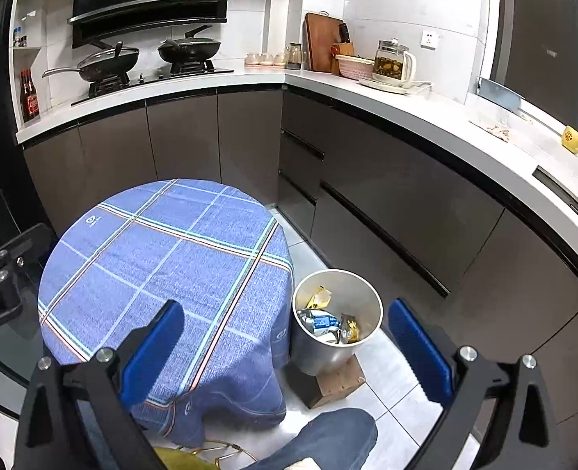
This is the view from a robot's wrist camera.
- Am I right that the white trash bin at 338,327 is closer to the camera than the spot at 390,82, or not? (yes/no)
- Yes
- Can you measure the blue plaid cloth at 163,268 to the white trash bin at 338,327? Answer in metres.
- 0.436 m
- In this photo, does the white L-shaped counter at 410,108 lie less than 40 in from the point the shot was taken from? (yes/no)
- Yes
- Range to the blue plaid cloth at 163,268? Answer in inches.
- 16.5 in
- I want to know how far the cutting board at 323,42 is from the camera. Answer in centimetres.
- 113.8 cm
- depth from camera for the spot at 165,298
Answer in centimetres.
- 37.1 cm
